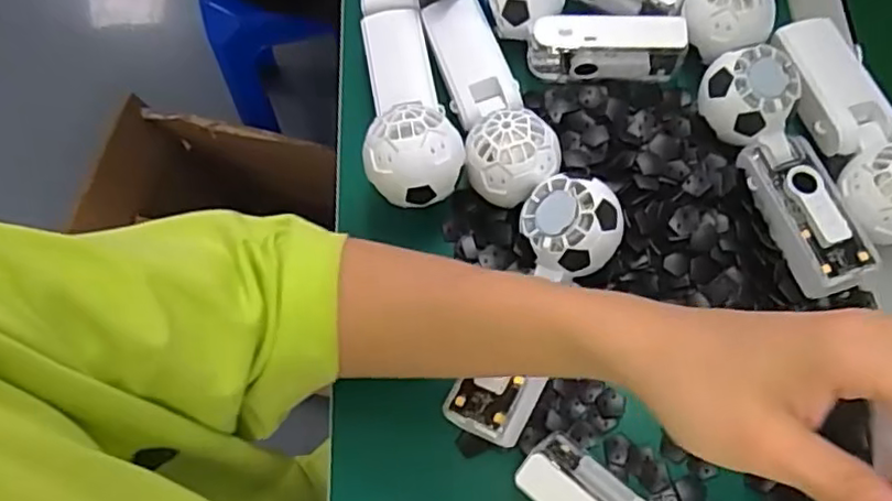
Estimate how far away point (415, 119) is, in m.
0.432
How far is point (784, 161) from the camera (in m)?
0.405
